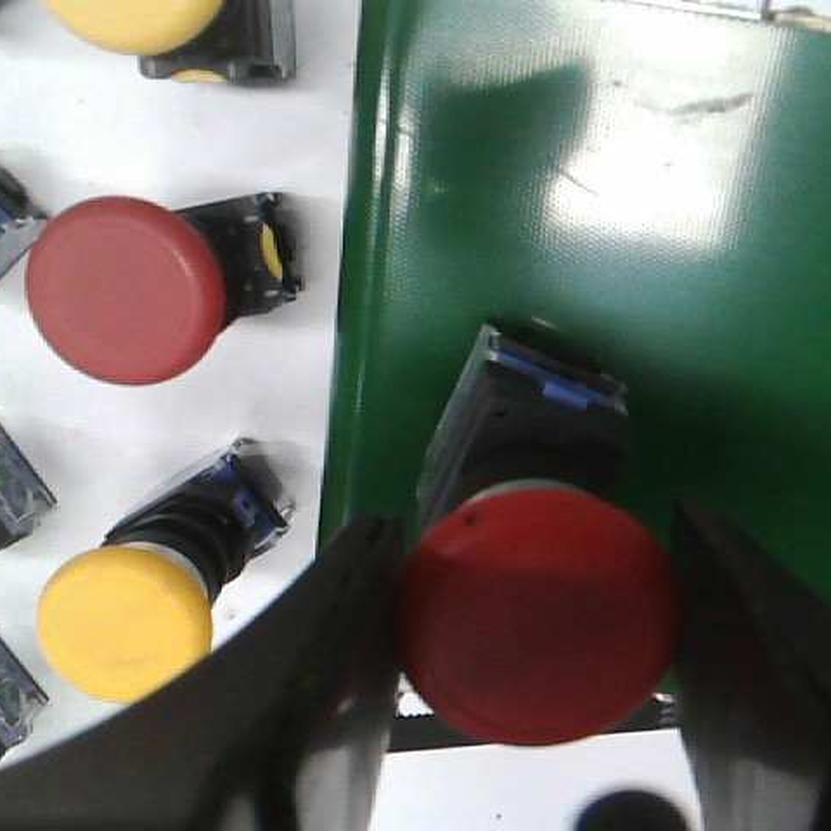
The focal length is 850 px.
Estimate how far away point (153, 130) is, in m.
0.234
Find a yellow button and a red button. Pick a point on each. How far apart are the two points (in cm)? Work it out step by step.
Yellow button: pixel (125, 618), depth ≈ 19.1 cm
Red button: pixel (541, 596), depth ≈ 11.1 cm
Difference in the image plane ≈ 9.5 cm
Depth difference = 19.1 - 11.1 = 8.0 cm
Straight-line distance = √(difference in the image plane² + depth difference²) = √(9.5² + 8.0²) = 12.4 cm
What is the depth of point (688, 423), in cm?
18.7
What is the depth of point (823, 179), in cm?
17.5
